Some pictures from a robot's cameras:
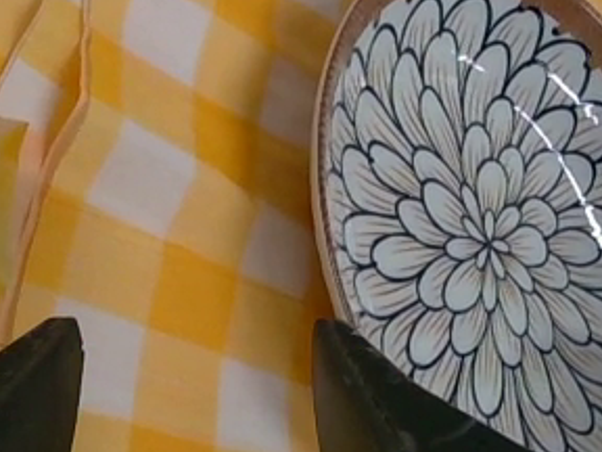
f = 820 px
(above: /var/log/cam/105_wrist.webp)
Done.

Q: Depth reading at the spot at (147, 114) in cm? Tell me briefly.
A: Looks like 22.2 centimeters.
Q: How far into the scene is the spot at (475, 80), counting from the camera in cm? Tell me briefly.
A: Estimated at 32.0 centimeters.
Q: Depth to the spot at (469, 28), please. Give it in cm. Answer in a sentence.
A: Its depth is about 30.9 centimeters.
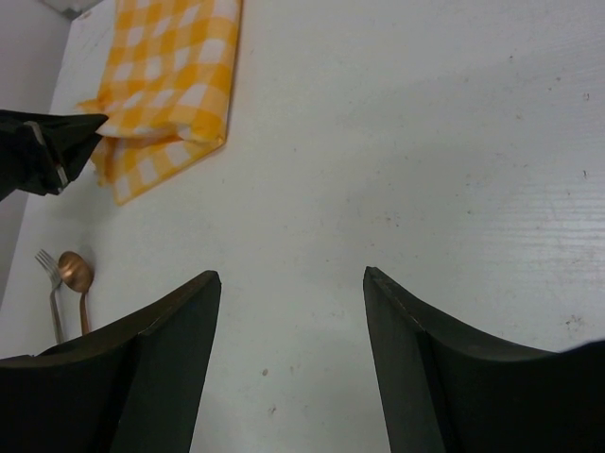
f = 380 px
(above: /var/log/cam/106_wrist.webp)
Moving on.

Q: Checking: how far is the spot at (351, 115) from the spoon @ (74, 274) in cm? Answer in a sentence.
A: It's about 36.4 centimeters.
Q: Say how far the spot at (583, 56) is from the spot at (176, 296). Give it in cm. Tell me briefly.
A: roughly 24.4 centimeters
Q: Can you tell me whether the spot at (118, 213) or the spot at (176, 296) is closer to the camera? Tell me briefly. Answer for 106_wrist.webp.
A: Closer: the spot at (176, 296)
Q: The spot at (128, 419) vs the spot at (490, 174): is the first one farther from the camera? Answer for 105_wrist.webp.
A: no
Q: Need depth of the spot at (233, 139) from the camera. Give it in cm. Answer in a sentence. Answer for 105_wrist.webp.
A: The camera is 24.1 centimeters from the spot at (233, 139).
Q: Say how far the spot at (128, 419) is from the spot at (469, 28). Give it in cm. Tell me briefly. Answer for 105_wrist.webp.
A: Roughly 19.5 centimeters in a straight line.
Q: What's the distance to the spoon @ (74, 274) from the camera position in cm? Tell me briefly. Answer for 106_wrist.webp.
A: Somewhere near 43.0 centimeters.
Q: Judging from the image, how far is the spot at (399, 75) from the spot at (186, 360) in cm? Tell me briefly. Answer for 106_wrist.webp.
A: Approximately 24.0 centimeters.
